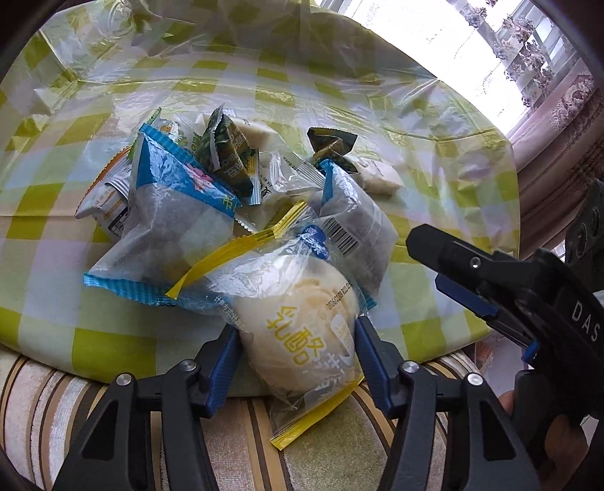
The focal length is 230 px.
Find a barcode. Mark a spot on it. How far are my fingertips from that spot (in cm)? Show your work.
Where the fingertips would meet: at (296, 321), depth ≈ 13.1 cm
Barcode: at (340, 237), depth ≈ 13.0 cm
Forward = object depth - fingertip depth = 13.0 - 13.1 = -0.1 cm
Right of the fingertips ≈ 2.5 cm
Down from the fingertips ≈ -4.8 cm
Total distance = √(forward² + right² + down²) = √((-0.1)² + 2.5² + (-4.8)²) = 5.4 cm
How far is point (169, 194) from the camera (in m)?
0.083
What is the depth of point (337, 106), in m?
0.316
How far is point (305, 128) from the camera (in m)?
0.241
